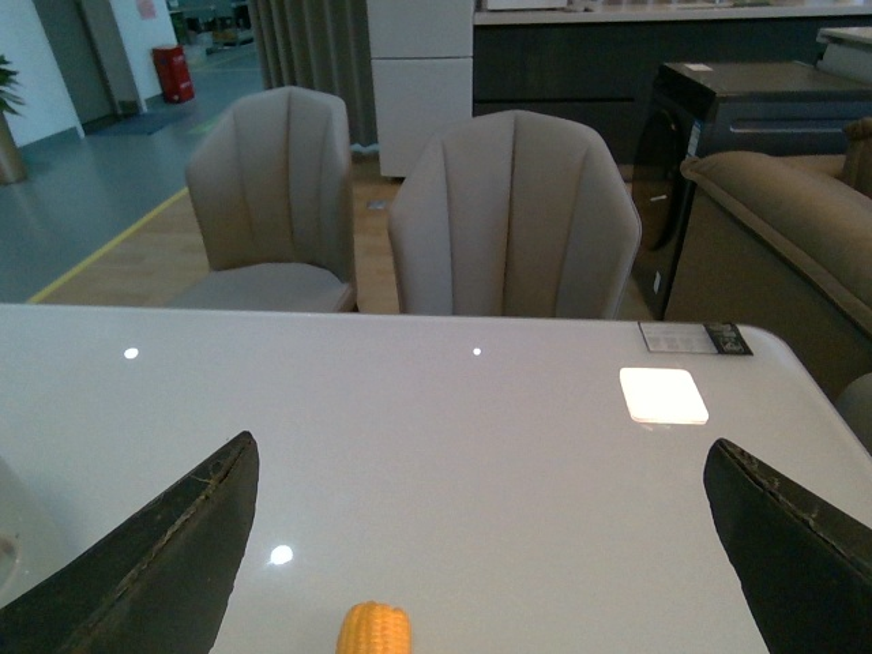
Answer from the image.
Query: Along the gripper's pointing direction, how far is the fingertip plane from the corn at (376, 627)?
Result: The corn at (376, 627): 14.2 cm.
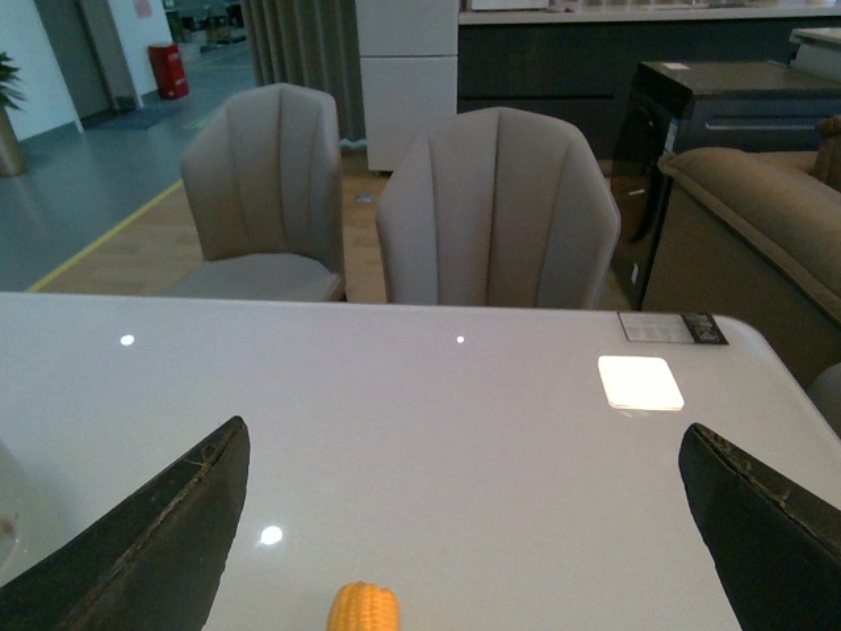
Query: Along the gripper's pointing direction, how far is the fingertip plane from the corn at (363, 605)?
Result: The corn at (363, 605): 14.1 cm.
